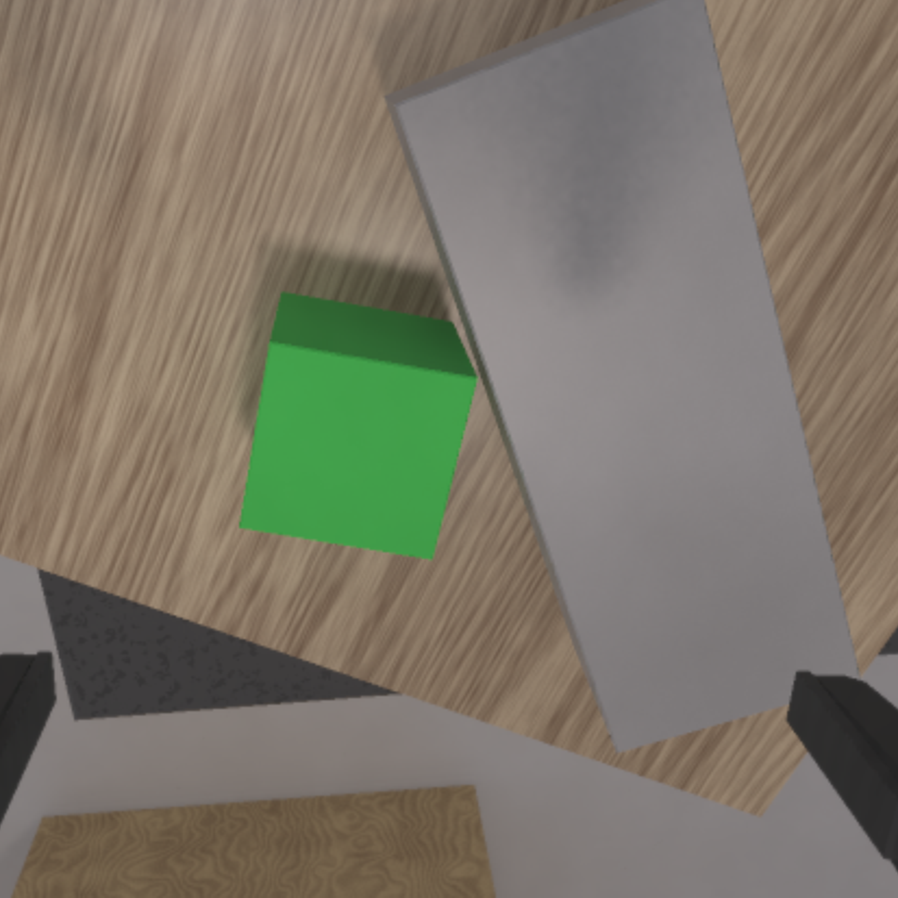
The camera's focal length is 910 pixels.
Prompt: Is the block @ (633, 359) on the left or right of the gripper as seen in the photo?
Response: right

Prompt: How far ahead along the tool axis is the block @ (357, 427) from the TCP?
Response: 76 millimetres

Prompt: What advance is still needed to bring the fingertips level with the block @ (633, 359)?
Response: 76 millimetres

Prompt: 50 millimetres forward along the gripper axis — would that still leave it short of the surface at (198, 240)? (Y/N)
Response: Y

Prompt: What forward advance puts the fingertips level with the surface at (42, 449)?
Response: 114 millimetres

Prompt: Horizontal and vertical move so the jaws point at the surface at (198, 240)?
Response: left 37 millimetres, up 25 millimetres

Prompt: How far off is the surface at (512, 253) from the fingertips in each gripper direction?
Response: right 21 millimetres, up 29 millimetres, forward 76 millimetres

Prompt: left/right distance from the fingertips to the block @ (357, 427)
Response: left 4 millimetres

